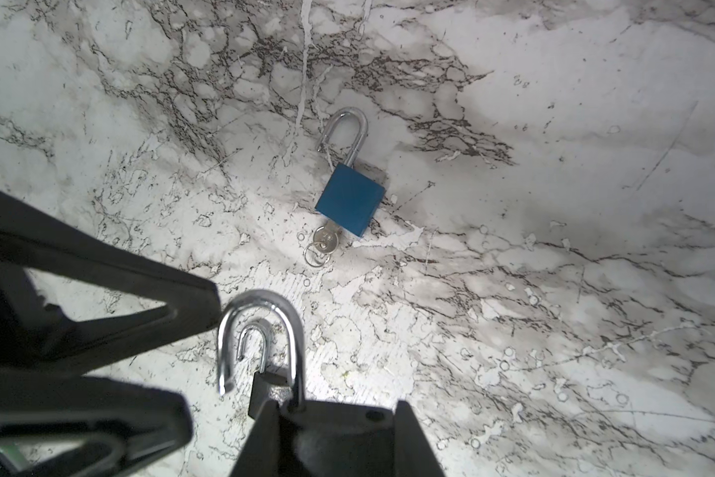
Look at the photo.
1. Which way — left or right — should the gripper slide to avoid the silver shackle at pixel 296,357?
right
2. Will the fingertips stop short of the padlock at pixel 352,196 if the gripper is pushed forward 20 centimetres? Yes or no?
no
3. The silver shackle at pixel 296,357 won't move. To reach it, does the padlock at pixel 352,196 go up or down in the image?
down
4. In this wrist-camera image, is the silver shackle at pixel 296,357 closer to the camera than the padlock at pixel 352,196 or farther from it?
closer
